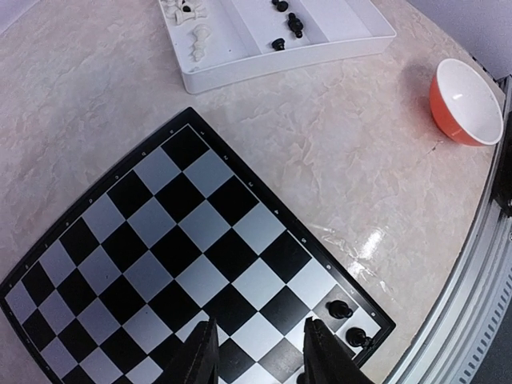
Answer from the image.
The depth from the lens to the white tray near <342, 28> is 321 mm.
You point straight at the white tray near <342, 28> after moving 113 mm right and 141 mm up.
